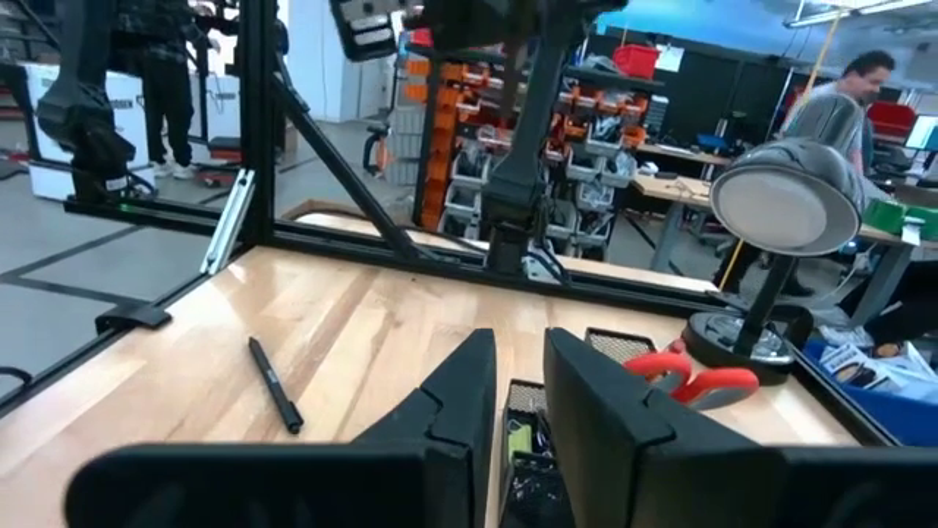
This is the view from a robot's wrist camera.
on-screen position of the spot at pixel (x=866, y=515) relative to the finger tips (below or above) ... below
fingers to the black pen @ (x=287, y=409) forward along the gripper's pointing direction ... 21 centimeters
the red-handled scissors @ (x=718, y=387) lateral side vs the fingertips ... right
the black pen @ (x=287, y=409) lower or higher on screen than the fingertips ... lower
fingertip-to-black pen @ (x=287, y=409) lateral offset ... left 15 centimeters
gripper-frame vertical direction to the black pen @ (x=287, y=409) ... down
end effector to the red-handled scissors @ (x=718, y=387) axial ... 11 centimeters
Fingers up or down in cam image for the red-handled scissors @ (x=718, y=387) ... down
